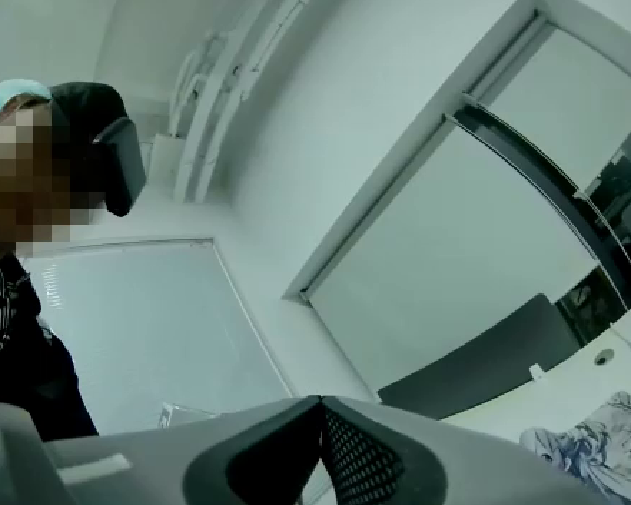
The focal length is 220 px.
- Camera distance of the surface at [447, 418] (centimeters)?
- 63.0 cm
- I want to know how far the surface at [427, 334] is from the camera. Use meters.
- 0.876 m
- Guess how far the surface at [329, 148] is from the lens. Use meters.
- 1.067 m
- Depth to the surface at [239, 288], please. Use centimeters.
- 125.9 cm
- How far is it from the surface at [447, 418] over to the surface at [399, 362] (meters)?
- 0.364 m
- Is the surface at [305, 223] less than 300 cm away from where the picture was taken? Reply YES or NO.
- YES
